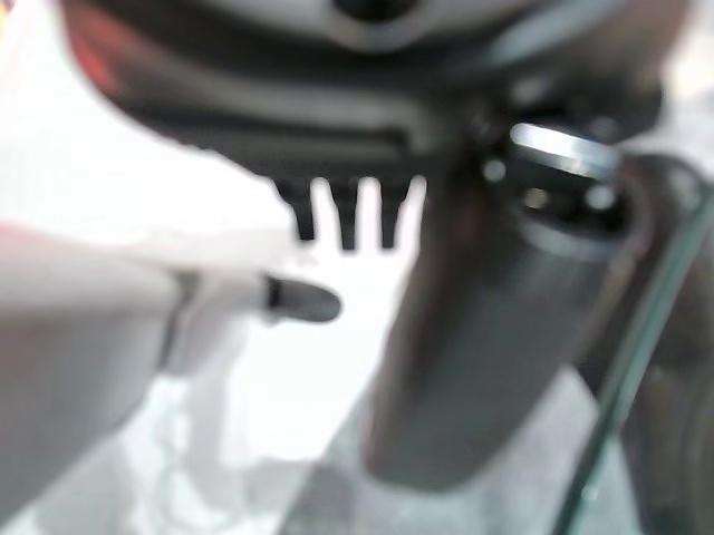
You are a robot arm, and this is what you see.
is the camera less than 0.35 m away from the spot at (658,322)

Yes

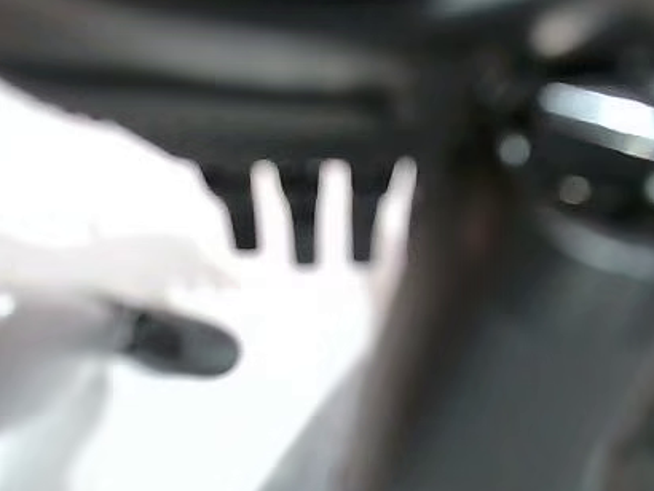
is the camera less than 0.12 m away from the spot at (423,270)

Yes

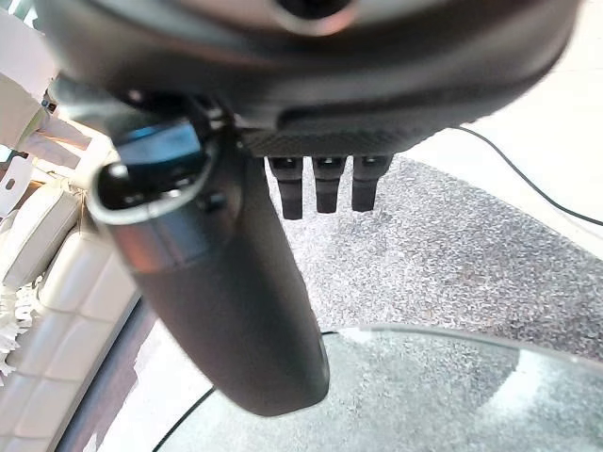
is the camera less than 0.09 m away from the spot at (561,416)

No

